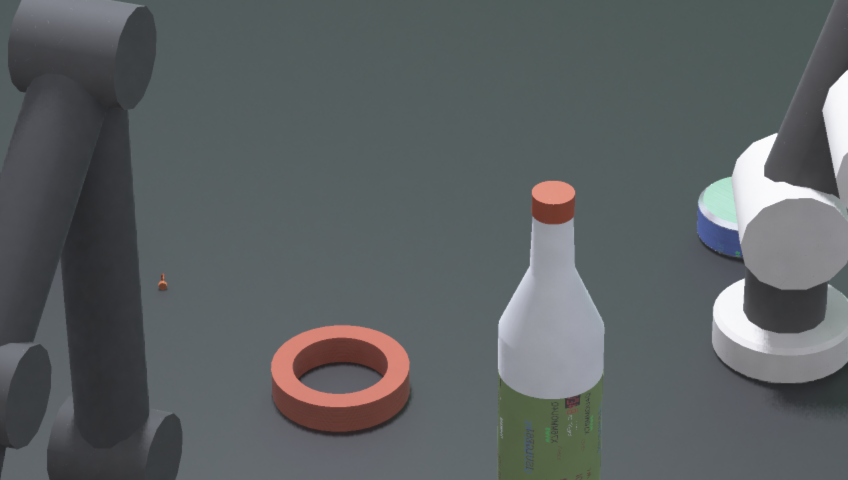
How far is the bottle at (550,357) located from pixel (0,154)? Round it.
0.8 metres
From this vantage point, how far off is pixel (124,299)? Round it.
2.1 metres
How far does the bottle at (550,357) lie from the point of view of this shot? Round it.
2.2 metres
What's the as-the-crow-flies distance from pixel (365,411) to pixel (788,366)? Round it.
0.3 metres
